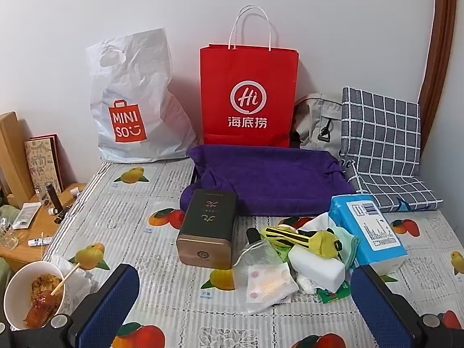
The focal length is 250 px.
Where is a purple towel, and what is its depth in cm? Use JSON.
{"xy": [273, 182], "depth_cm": 57.4}
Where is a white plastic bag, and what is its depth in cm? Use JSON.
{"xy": [142, 124], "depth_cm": 51.4}
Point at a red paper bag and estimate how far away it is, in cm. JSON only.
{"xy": [248, 85], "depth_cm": 55.6}
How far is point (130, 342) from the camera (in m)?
0.28
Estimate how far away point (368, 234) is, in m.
0.38
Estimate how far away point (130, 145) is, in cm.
54.8
